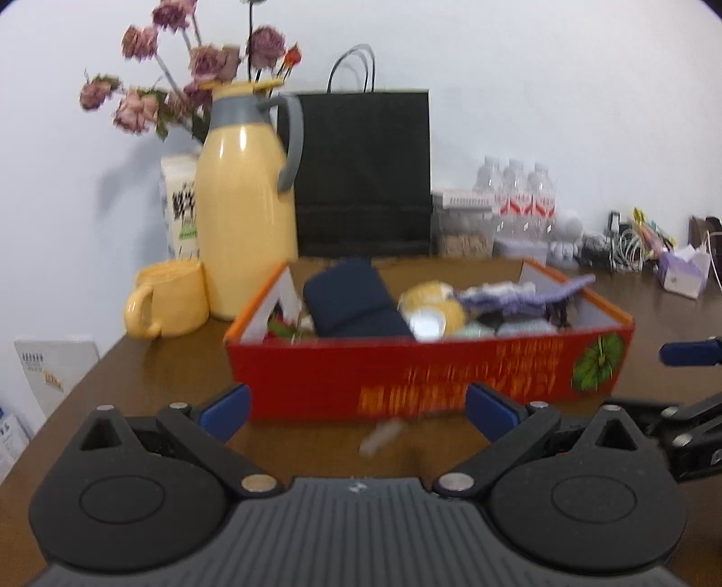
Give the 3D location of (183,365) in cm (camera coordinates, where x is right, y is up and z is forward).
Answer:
(-18.6, -6.7, 31.9)

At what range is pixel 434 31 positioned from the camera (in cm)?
52.4

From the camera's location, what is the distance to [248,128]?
367mm

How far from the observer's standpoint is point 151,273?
1.323ft

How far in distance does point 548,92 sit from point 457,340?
73.5cm

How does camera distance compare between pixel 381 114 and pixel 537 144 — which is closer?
pixel 381 114

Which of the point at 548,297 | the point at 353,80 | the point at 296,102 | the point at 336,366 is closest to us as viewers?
the point at 336,366

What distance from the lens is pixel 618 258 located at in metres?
0.650

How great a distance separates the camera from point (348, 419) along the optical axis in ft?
0.770

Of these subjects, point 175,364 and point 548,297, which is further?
point 175,364

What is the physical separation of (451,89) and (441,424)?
2.101 feet

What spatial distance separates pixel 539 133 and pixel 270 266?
651mm

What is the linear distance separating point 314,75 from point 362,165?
0.774 feet

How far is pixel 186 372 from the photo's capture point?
0.305 m

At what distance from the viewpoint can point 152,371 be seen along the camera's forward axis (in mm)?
305

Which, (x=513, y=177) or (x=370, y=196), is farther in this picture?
(x=513, y=177)

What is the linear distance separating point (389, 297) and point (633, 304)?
0.476m

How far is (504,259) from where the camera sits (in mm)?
426

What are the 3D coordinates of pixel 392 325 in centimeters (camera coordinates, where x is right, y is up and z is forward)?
(2.5, -1.8, 26.2)

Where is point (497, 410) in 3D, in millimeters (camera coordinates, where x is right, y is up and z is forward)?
(49, -39, 110)

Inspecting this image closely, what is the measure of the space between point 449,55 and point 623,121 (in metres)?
0.538

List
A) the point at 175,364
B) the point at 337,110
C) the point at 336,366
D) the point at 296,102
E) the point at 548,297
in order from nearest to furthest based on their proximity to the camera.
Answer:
the point at 336,366, the point at 548,297, the point at 175,364, the point at 296,102, the point at 337,110

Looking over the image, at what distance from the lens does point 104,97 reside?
37.0 centimetres
